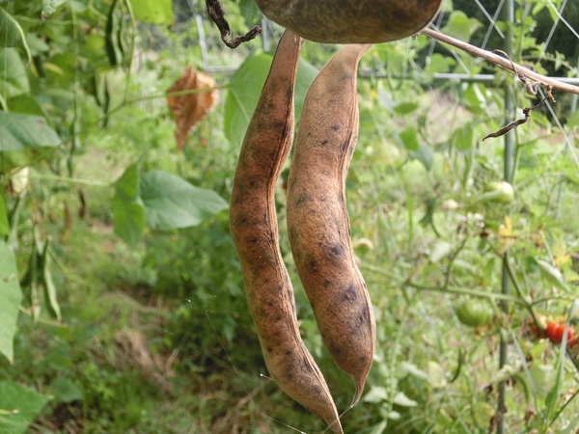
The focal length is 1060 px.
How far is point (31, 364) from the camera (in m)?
1.836
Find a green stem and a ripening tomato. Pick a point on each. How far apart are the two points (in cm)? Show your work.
Green stem: pixel (444, 289), depth ≈ 128.4 cm
Ripening tomato: pixel (475, 312), depth ≈ 126.3 cm
Gap across the image ≈ 4.3 cm
Depth gap = 128.4 − 126.3 = 2.1 cm
Total distance = √(gap across the image² + depth gap²) = √(4.3² + 2.1²) = 4.8 cm
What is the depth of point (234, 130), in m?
1.150
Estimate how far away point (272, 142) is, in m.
0.743
